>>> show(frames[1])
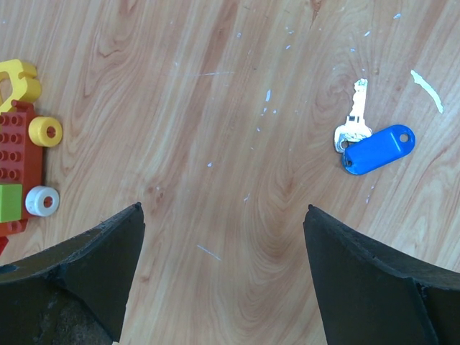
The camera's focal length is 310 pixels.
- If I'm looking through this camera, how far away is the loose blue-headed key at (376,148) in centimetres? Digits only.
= 20.9
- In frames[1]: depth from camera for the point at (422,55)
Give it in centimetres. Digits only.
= 20.7
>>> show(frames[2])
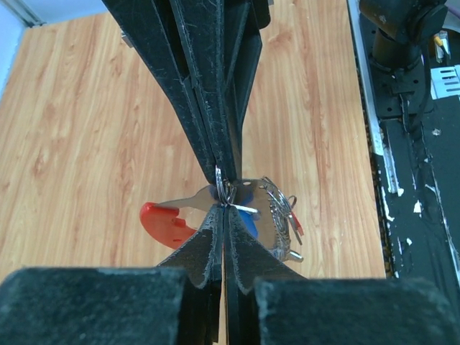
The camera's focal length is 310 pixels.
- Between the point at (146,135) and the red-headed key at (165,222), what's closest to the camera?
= red-headed key at (165,222)
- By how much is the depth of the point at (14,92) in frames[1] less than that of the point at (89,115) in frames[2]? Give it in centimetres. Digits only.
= 28.4
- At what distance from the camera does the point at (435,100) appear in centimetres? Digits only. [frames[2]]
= 42.2
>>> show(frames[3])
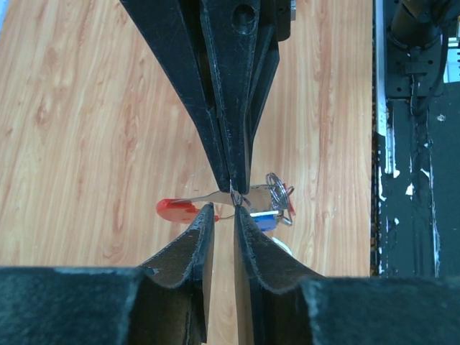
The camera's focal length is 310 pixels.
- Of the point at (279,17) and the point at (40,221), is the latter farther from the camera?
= Yes
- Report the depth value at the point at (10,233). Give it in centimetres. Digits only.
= 51.3
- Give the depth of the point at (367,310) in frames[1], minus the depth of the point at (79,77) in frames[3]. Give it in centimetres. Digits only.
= -47.4
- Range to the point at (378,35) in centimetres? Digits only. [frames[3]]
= 45.7
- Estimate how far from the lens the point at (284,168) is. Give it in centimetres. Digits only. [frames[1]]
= 23.4
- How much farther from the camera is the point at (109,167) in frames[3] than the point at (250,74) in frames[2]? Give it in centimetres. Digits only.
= 35.3
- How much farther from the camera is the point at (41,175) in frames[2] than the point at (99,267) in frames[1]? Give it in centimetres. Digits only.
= 45.4
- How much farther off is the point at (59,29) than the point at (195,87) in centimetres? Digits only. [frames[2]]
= 58.0
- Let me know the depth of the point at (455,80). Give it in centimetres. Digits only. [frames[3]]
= 42.0
